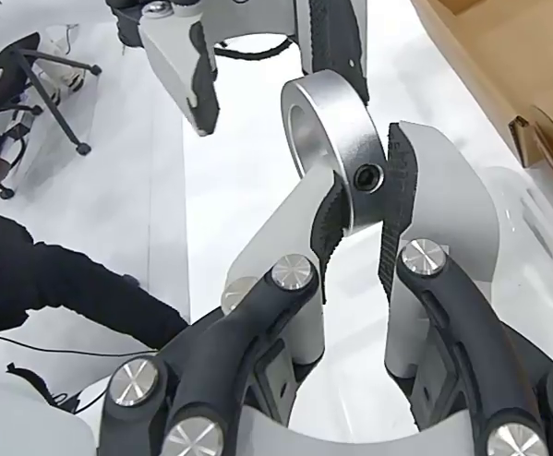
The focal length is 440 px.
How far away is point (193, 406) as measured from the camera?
0.235ft

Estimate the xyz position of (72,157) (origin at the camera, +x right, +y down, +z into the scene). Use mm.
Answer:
(-982, -319, 2313)

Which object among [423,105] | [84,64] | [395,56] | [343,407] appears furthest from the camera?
[84,64]

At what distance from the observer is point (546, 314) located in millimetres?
275

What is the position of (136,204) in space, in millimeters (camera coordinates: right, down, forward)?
(-544, -72, 1833)

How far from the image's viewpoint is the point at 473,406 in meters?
0.065

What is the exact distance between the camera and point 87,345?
5.155ft

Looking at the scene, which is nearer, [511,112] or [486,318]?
[486,318]

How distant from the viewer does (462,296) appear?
7.7 cm

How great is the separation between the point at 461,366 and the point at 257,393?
0.034m

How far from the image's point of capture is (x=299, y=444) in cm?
6.7

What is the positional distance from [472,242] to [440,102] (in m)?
0.341

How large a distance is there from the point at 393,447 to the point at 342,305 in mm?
310

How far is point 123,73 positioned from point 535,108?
2.532 metres

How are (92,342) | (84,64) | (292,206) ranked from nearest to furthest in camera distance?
(292,206) → (92,342) → (84,64)

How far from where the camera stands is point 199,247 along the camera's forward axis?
496mm

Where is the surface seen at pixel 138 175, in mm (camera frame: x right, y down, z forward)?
(-571, -190, 1922)

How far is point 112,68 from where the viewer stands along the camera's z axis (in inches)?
101.13

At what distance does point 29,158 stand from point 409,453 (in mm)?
2855

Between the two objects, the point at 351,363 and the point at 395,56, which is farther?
the point at 395,56

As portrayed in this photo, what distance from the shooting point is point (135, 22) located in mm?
162

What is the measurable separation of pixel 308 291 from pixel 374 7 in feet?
1.685

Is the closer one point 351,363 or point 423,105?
point 351,363
